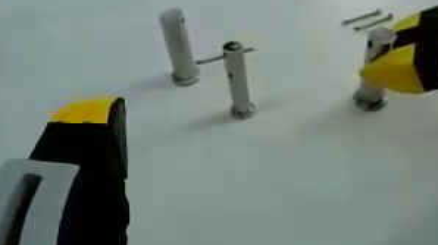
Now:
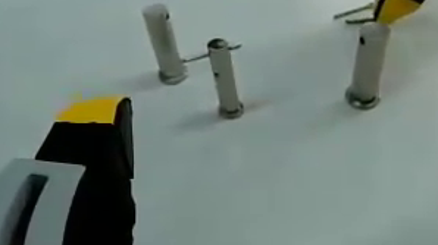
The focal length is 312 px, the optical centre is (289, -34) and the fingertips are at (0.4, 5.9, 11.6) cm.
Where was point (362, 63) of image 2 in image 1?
[369, 67]
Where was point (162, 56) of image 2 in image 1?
[176, 58]
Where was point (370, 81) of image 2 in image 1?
[377, 83]
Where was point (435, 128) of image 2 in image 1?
out of view
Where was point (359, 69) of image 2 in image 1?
[366, 72]
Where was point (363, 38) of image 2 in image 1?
[371, 43]
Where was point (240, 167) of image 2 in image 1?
[250, 165]
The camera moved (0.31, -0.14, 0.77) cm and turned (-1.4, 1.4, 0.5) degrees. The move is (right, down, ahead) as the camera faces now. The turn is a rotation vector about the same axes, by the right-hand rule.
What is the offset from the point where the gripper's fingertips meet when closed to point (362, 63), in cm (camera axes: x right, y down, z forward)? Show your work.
In image 1: (369, 67)
Lens distortion: small
With the camera's turn undone = (369, 67) rotated by (1.4, -1.4, -0.5) degrees = (361, 57)
Disparity in y = 57 - 63 = -6 px, too small to triangulate
Depth ≈ 19.5 cm
Right of the camera ≈ 4.8 cm
Down from the camera ≈ 6.4 cm
From the fingertips = (right, down, depth) - fingertips = (4.8, 6.4, 19.5) - (0.4, 5.9, 11.6) = (4.4, 0.5, 7.9) cm
Is that point where the fingertips would close? no
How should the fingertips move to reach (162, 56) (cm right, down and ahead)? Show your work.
In image 1: (176, 58)
Lens distortion: too large to triangulate
Depth ≈ 22.0 cm
Right of the camera ≈ -9.9 cm
Down from the camera ≈ 7.0 cm
From the fingertips = (right, down, depth) - fingertips = (-9.9, 7.0, 22.0) - (0.4, 5.9, 11.6) = (-10.3, 1.1, 10.4) cm
Is that point where the fingertips would close? no
